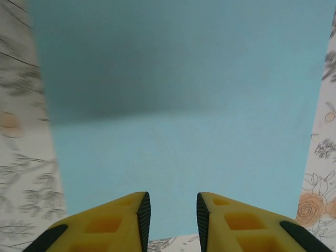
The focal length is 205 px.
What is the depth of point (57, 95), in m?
0.129
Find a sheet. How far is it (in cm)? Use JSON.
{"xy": [178, 105], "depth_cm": 14.3}
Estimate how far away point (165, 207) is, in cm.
16.5
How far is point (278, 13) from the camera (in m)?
0.136
